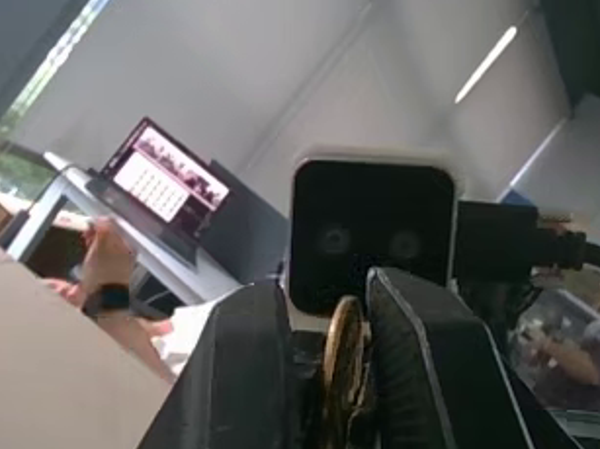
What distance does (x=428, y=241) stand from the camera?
182mm

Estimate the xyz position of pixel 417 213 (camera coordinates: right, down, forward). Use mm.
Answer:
(27, -2, 182)

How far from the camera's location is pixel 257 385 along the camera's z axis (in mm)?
69

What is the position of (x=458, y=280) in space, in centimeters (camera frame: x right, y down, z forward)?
(4.1, 1.5, 20.2)

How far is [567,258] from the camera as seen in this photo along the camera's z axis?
0.201 m

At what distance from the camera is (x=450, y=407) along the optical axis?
66mm

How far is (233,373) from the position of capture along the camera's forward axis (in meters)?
0.070

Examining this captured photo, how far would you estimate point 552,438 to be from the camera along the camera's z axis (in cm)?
6.7

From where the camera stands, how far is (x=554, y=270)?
0.665 ft

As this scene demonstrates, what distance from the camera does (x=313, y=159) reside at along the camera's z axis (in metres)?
0.190

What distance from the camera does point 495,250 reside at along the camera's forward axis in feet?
0.660
